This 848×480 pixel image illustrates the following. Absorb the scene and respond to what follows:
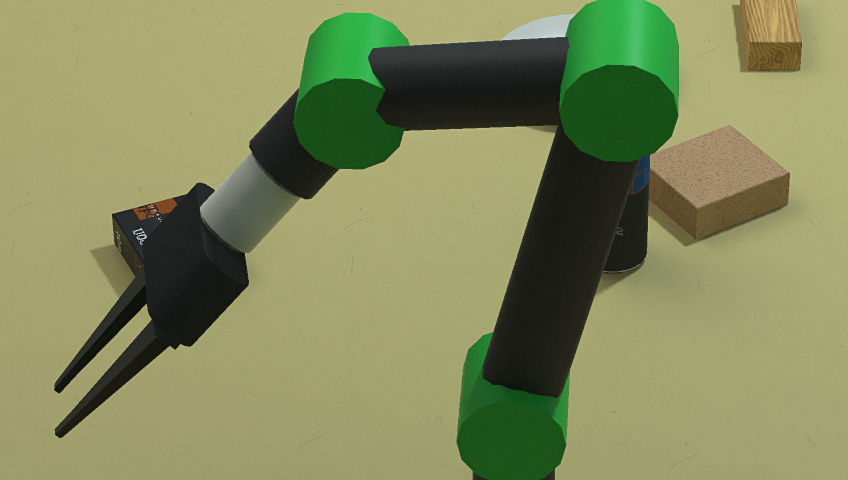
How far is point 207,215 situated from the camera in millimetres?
2030

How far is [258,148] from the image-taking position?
2.02 meters

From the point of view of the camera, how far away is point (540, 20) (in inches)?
105.49

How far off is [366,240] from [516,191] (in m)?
0.13

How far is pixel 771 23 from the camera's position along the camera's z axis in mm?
2655

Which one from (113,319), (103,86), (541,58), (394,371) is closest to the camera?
(541,58)

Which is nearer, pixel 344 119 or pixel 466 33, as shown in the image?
pixel 344 119

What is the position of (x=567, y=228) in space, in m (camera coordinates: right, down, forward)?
(0.086, -0.007, 1.942)

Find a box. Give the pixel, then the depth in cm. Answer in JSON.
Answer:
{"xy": [716, 181], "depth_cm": 247.2}

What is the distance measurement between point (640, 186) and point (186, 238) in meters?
0.47

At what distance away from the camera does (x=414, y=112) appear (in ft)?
6.45

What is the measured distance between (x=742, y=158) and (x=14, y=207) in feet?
1.86

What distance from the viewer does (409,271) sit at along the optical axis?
2.44m

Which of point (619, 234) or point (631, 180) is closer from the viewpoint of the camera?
point (631, 180)

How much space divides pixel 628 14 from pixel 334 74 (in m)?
0.19

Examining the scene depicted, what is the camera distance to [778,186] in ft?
8.14

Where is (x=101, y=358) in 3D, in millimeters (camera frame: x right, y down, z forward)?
(-235, 86, 2357)

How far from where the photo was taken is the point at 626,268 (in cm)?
242.5
